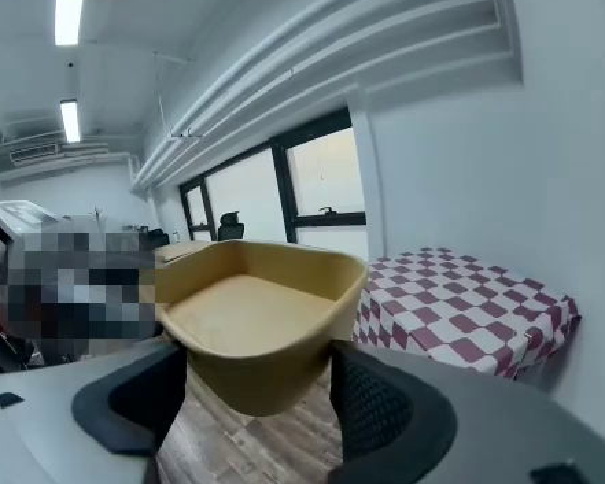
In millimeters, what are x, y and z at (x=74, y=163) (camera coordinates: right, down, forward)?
(-4090, -1485, 2273)

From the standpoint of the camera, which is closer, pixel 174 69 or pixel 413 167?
pixel 413 167

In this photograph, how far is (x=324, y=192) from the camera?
191.3cm

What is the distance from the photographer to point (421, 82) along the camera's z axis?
3.308ft

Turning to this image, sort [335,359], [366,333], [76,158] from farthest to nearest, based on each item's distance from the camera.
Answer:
[76,158] > [366,333] > [335,359]

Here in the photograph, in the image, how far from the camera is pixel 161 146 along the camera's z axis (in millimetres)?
1870

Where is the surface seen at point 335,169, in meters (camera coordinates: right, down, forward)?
(0.299, -0.631, 1.784)

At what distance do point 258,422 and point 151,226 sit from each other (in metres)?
4.084

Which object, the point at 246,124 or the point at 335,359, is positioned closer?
the point at 335,359

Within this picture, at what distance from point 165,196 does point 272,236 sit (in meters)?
2.576

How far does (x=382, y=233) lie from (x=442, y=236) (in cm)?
37.5

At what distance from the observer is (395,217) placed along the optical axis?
4.406ft

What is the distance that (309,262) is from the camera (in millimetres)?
138

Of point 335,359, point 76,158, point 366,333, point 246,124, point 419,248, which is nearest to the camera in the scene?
point 335,359

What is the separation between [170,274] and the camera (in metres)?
0.131

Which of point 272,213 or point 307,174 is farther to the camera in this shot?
point 272,213

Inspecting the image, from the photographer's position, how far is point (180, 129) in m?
1.629

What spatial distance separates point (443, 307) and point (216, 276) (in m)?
0.744

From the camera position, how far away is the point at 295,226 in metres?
2.168

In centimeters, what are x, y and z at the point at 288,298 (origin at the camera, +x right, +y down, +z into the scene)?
(-0.9, 3.8, 13.8)

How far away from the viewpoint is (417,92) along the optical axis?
1.042m

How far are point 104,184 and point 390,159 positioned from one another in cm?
462.7

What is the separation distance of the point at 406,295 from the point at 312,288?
0.737 meters
